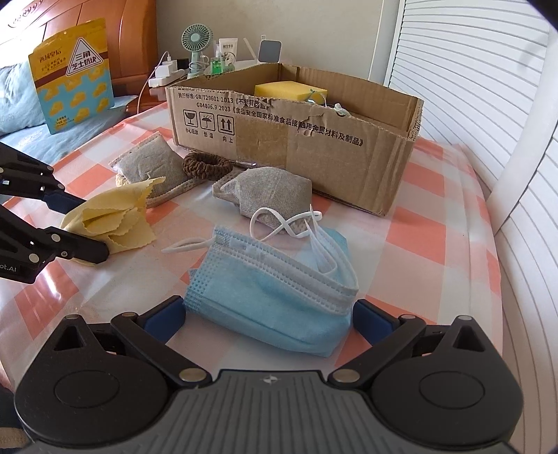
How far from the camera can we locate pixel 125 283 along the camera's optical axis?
155 mm

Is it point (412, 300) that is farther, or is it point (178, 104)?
point (178, 104)

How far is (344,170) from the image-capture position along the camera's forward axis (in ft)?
0.64

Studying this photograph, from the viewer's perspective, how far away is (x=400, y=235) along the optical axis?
7.79 inches

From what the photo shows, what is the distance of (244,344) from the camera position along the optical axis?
135 mm

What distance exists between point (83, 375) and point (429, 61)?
0.78 meters

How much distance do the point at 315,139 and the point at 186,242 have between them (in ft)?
0.41

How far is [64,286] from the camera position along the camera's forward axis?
5.76 inches

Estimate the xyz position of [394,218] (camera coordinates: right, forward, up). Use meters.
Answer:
(0.110, 0.212, 0.018)

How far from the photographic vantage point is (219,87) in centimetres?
29.8

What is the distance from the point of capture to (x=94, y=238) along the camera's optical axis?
0.505 feet

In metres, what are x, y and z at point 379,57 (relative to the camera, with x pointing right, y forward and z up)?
(0.400, 0.724, 0.667)

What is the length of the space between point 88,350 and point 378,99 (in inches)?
17.15

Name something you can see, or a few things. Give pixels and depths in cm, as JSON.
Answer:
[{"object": "blue surgical masks", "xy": [276, 285], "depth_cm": 12.8}]

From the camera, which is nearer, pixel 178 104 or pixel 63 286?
pixel 63 286

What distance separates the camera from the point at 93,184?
9.26 inches

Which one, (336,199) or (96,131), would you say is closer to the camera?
(336,199)

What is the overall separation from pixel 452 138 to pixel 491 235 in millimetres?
310
